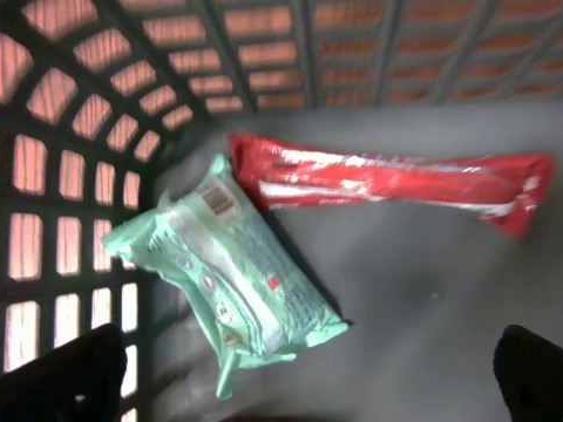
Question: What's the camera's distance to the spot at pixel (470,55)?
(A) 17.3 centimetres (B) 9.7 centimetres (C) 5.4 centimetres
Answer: (A) 17.3 centimetres

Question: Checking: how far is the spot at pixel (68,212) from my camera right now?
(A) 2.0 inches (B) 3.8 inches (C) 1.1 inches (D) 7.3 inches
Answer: (D) 7.3 inches

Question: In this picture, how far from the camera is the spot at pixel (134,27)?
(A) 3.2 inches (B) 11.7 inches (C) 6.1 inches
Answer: (C) 6.1 inches

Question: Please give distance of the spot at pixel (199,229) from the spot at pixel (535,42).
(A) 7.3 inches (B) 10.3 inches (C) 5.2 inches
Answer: (A) 7.3 inches

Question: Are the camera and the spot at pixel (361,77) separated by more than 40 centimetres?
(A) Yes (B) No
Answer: (B) No

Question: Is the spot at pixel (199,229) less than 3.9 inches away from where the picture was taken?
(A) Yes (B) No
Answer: (B) No

